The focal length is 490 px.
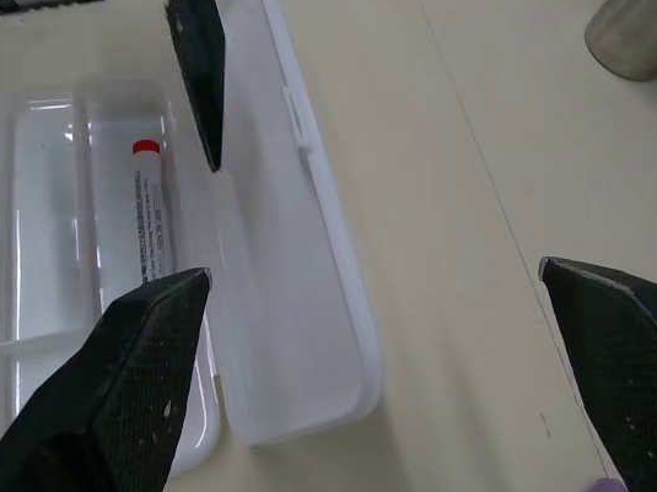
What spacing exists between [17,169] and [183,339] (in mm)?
231

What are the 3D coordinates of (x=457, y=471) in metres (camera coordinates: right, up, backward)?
(0.068, -0.120, -0.258)

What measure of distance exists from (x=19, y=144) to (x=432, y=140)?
0.858 ft

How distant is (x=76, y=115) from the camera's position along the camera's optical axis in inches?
11.00

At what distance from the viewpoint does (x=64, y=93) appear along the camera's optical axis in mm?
284

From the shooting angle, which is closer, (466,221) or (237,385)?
(237,385)

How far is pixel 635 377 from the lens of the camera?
0.234 ft

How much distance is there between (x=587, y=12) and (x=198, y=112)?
1.493 ft

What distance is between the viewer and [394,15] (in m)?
0.39

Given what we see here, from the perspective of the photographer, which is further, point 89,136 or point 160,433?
point 89,136

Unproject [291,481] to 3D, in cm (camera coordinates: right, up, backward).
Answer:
(-1.8, -11.3, -23.4)

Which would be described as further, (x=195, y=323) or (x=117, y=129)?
(x=117, y=129)

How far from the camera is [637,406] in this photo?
0.07 metres

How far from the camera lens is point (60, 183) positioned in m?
0.26

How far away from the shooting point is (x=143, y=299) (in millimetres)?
78

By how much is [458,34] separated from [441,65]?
0.143 feet

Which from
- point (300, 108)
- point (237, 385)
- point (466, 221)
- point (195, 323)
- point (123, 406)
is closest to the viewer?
point (123, 406)

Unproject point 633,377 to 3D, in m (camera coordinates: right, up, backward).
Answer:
(0.046, -0.020, -0.072)

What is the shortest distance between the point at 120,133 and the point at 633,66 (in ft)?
1.39

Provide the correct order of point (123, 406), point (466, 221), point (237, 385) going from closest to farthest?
point (123, 406)
point (237, 385)
point (466, 221)

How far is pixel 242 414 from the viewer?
0.757ft

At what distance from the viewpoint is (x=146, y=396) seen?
0.07 meters

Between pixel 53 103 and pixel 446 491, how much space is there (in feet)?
1.01
